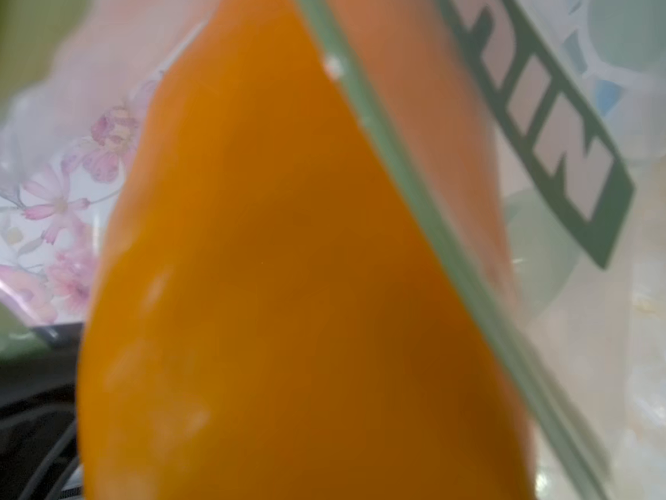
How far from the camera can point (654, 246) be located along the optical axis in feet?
0.595

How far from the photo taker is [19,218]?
0.517 m

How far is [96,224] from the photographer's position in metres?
0.553

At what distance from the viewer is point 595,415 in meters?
0.207

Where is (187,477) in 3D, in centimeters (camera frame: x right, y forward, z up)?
(-2.0, 5.3, -3.0)

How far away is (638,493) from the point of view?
0.629 feet

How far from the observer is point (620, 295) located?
0.643ft

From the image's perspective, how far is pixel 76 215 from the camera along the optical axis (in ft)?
1.770

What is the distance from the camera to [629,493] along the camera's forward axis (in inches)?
7.71
